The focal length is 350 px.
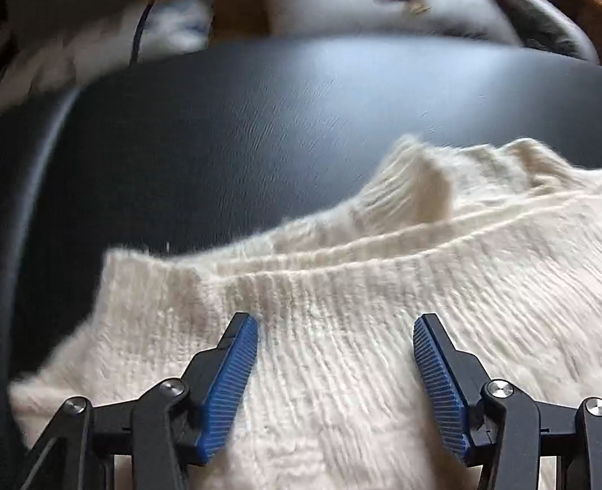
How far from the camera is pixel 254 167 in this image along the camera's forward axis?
204mm

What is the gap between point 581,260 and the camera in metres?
0.14

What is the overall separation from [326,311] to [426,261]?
0.05 meters

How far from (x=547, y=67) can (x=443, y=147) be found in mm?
237

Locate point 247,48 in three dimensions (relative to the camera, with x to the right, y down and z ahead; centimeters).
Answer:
(-5.1, -17.4, 27.2)

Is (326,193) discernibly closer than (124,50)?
Yes

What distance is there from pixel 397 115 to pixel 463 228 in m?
0.11

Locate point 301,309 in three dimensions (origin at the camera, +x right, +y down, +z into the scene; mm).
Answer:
(0, 26, 136)

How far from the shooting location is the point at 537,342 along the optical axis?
0.12 m

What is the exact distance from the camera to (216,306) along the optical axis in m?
0.14

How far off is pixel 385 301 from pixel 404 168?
7.4cm

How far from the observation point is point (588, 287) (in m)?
0.13

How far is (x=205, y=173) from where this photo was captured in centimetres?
20.3

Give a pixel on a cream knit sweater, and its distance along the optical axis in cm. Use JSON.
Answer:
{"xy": [391, 340], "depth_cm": 12.6}

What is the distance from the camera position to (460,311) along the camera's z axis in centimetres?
13.1

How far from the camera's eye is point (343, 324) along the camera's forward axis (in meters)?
0.13

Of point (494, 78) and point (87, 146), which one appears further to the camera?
point (494, 78)
